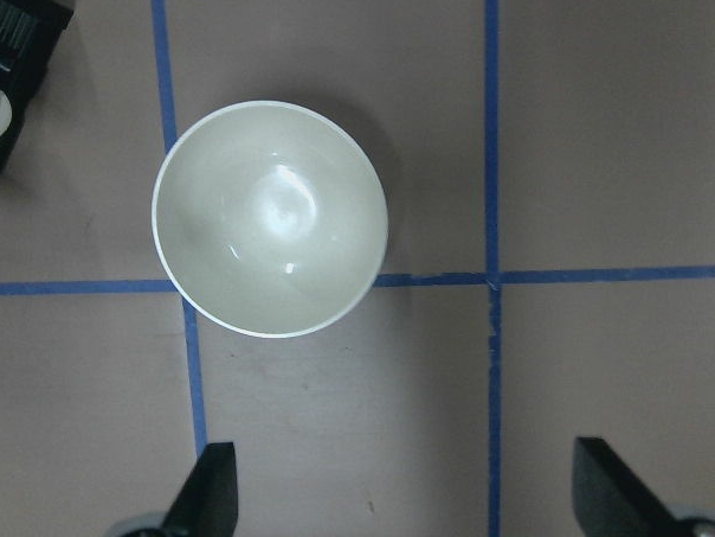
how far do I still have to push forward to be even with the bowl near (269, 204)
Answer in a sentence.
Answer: Along the tool axis, the bowl near (269, 204) sits beyond the tool tip by 27.0 cm.
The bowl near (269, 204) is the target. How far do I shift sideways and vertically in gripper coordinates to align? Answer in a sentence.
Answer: The alignment correction needed for the bowl near (269, 204) in the tool frame is 8.3 cm to the left and 6.6 cm up.
